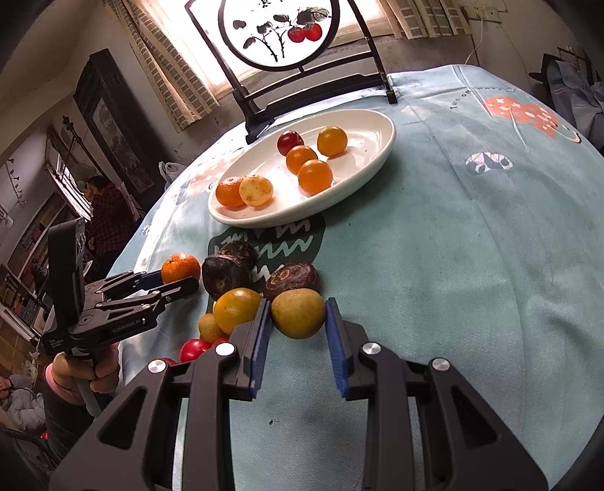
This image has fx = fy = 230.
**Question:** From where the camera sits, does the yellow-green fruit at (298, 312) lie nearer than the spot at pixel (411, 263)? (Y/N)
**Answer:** Y

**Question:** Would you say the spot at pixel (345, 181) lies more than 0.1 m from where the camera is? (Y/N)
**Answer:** Y

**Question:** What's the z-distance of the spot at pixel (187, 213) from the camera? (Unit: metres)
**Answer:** around 0.388 m

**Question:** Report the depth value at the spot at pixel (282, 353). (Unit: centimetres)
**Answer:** around 14.7 cm

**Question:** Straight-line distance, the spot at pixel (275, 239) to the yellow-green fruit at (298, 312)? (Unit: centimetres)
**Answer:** around 13.3 cm

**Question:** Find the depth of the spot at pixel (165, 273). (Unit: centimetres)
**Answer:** around 21.6 cm

